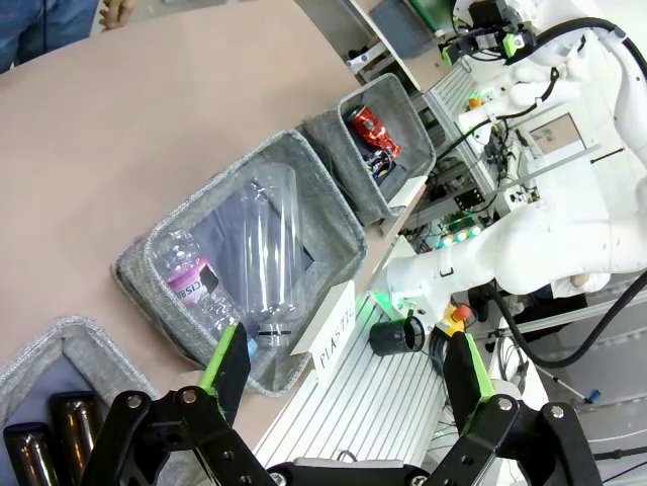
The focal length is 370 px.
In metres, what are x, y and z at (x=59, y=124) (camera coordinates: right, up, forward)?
(-0.334, 0.157, 0.360)

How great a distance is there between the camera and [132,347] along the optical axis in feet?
1.195

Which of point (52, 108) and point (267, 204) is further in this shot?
point (267, 204)

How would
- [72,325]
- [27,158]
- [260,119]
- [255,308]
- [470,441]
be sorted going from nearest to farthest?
[470,441], [72,325], [27,158], [255,308], [260,119]

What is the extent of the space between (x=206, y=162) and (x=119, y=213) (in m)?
0.153

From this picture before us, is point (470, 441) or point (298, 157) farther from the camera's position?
point (298, 157)

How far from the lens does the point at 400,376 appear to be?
33.69 inches

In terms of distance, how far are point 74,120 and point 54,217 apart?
13.4cm

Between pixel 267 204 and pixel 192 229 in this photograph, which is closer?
pixel 192 229

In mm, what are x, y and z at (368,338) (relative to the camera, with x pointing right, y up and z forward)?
(103, -207, 820)

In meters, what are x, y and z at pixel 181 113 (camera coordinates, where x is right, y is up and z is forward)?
(-0.210, 0.198, 0.491)

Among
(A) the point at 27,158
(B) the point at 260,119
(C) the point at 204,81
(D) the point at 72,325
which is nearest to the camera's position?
(D) the point at 72,325

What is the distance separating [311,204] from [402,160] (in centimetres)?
37.2

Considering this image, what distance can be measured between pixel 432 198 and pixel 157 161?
1.926m

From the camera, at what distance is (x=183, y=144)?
0.482m

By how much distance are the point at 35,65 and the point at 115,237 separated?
0.283 m

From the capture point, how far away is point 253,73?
0.611 meters

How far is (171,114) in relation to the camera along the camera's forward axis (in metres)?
0.478

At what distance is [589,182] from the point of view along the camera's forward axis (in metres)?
1.437

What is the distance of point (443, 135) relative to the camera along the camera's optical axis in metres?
1.802

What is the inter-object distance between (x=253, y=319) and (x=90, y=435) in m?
0.255

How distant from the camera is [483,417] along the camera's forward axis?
0.289 feet

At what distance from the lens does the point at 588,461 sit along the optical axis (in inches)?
2.59
